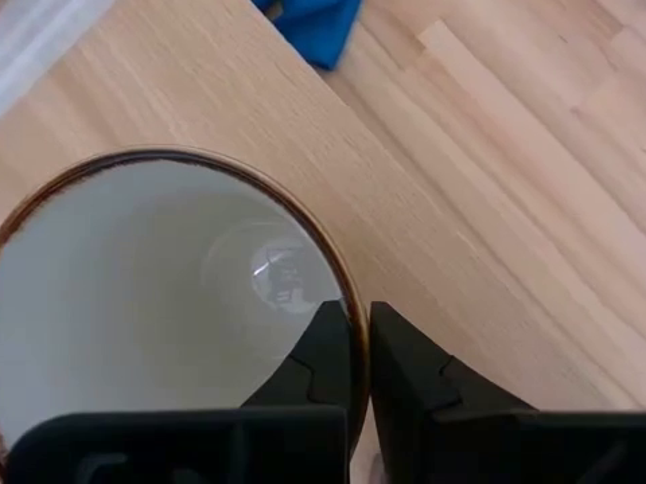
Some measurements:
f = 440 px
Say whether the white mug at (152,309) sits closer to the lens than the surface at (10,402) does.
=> No.
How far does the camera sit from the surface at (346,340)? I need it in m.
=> 0.08 meters.
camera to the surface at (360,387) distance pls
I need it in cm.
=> 9 centimeters.
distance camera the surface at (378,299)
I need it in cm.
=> 21 centimeters.
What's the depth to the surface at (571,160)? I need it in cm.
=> 34 centimeters.
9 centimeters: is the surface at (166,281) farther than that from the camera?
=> Yes.
